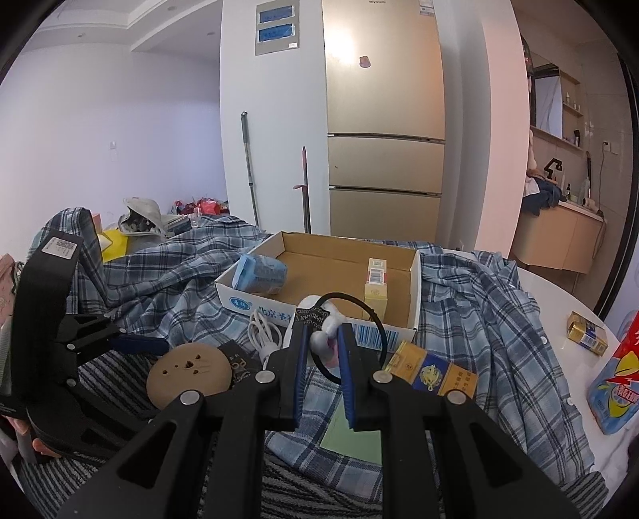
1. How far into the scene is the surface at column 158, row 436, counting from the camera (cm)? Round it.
~4 cm
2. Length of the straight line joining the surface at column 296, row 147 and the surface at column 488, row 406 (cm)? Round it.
~169 cm
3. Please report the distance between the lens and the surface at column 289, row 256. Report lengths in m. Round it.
~0.43 m
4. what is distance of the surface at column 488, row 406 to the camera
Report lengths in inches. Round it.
~6 in
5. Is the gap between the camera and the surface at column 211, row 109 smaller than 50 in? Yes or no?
no
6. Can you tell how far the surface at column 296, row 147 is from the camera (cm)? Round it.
~153 cm
